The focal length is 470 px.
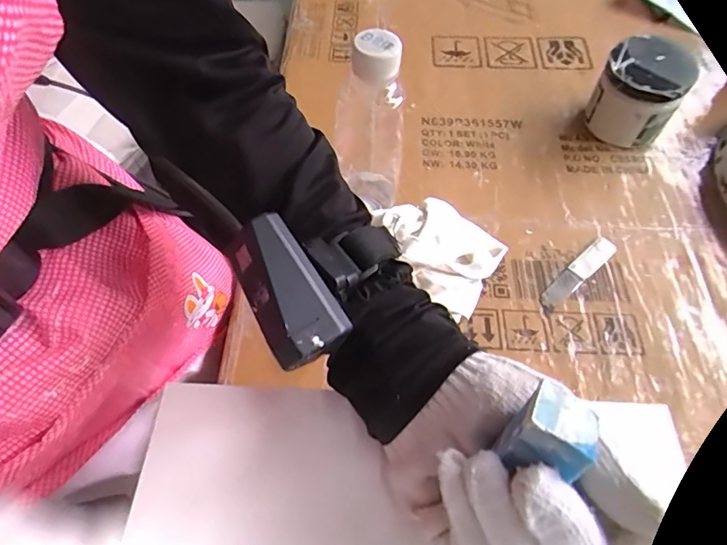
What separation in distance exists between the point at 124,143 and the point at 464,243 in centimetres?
38.7

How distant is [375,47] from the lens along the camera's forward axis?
297 millimetres

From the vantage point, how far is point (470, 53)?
55.0 cm

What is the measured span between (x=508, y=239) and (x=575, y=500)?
295mm

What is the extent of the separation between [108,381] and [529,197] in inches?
15.63

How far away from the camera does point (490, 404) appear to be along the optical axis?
20.6cm

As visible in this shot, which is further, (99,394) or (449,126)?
(449,126)

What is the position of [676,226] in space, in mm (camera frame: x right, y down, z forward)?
(292, -43, 443)

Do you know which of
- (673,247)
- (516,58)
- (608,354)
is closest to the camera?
(608,354)

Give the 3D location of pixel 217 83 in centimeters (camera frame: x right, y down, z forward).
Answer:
(-7.3, -9.5, 23.7)

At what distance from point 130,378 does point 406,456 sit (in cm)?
20.5

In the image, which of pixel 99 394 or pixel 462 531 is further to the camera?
pixel 99 394

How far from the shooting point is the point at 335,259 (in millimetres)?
234

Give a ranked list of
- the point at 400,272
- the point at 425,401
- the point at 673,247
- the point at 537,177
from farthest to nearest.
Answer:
the point at 537,177
the point at 673,247
the point at 400,272
the point at 425,401

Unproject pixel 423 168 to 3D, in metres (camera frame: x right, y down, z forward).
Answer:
(0.063, -0.109, 0.496)

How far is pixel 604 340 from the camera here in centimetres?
39.0

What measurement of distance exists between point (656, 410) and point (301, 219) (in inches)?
8.88

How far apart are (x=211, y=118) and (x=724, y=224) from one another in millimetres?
457

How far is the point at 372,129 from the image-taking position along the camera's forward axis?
0.378m

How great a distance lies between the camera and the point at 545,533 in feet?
0.554

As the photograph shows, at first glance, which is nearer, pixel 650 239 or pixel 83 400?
pixel 83 400

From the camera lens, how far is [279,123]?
0.254 m

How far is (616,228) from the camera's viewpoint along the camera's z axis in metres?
0.443
